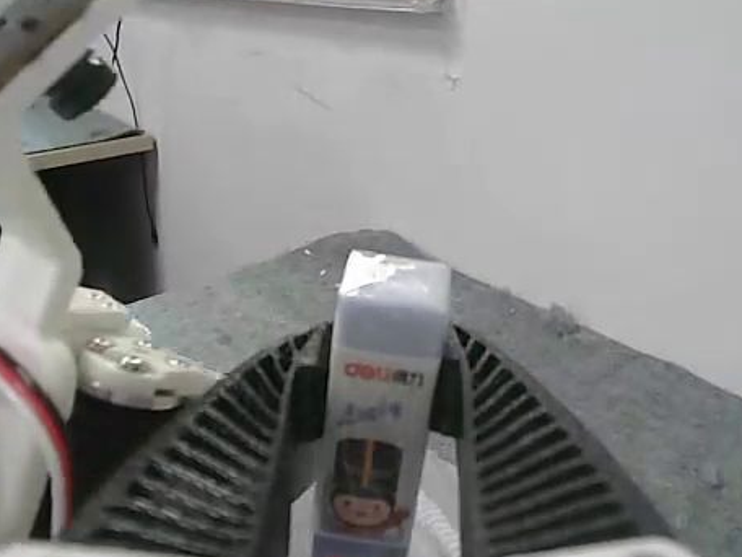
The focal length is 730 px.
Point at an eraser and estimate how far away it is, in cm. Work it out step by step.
Position in the image: (388, 307)
Opposite edges: (326, 414), (428, 428)
Size in the image = sqrt((428 - 326)**2 + (428 - 414)**2) = 103 px
True size ~ 1.6 cm
Depth = focal length * true size / size in the image = 730 * 1.6 / 103 = 11.3 cm
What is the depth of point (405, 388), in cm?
11.5
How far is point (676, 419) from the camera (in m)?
0.502
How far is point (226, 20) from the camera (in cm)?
107.1
